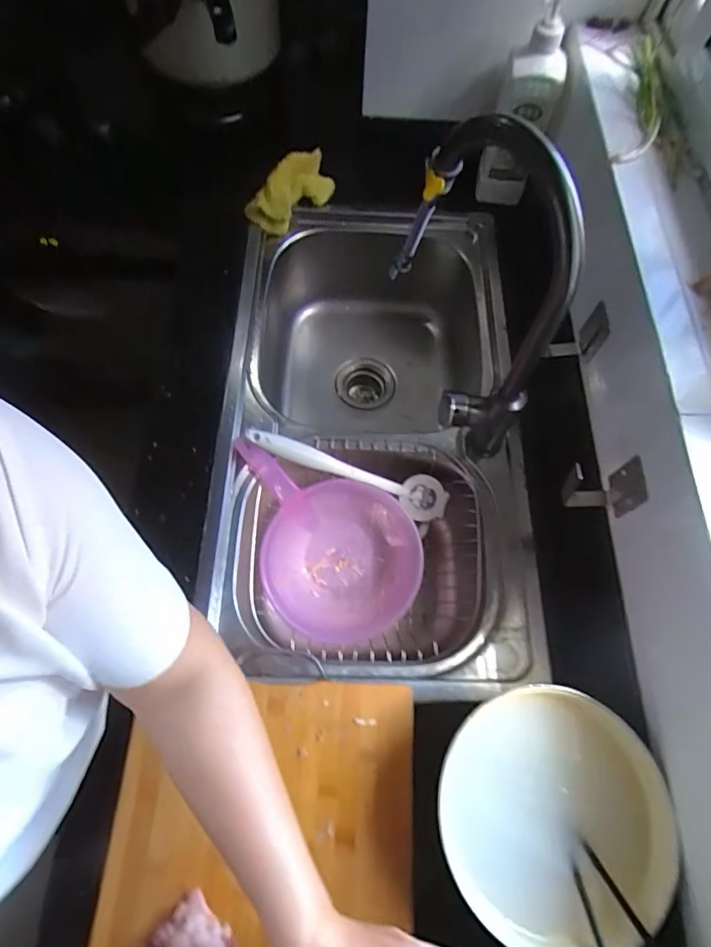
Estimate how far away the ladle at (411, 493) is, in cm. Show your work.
Opposite edges: (253, 429), (443, 517)
True size ≈ 28.9 cm
Size in the image = √((443 - 253)² + (517 - 429)²) = 209 px
Focal length ≈ 500 px
Distance = focal length × true size / size in the image = 500 × 28.9 / 209 = 69.1 cm
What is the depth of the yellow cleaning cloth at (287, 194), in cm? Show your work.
Opposite edges: (244, 213), (321, 156)
True size ≈ 16.7 cm
Size in the image = √((321 - 244)² + (213 - 156)²) = 96 px
Distance = focal length × true size / size in the image = 500 × 16.7 / 96 = 87.0 cm
